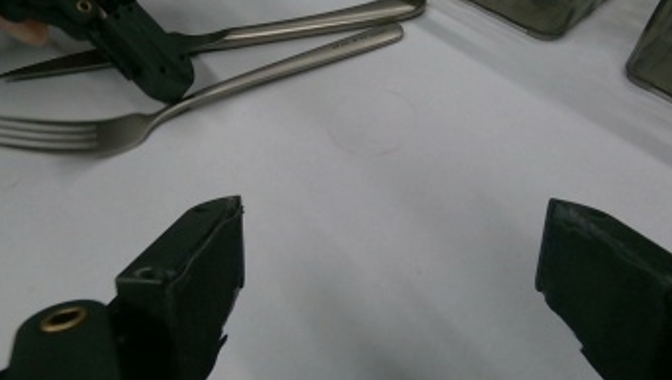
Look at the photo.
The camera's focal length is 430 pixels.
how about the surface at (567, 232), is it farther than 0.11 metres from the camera no
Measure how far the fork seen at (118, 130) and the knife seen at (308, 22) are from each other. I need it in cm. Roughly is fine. 11 centimetres
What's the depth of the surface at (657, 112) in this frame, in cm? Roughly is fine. 17 centimetres
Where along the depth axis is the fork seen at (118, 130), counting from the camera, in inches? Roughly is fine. 8 inches
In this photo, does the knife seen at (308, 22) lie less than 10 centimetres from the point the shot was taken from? no
